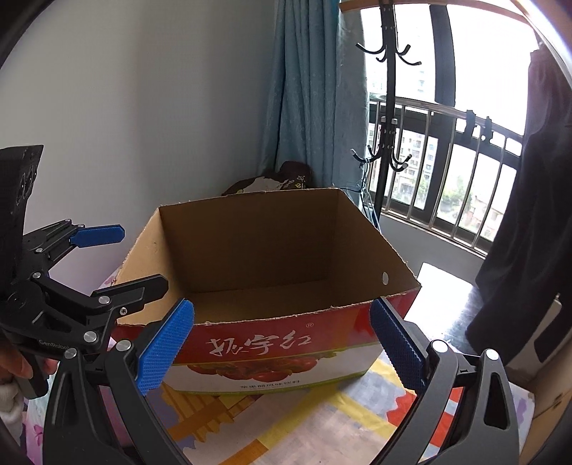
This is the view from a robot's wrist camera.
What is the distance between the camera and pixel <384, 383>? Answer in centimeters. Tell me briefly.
26.8 cm from the camera.
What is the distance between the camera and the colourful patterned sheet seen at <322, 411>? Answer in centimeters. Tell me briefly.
24.5 cm from the camera.
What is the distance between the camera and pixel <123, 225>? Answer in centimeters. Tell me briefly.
80.0 cm from the camera.
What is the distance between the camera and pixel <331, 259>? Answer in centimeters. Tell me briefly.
42.8 cm from the camera.
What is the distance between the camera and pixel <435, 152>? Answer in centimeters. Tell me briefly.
76.3 cm from the camera.
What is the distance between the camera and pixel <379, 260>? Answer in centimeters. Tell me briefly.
24.6 cm from the camera.
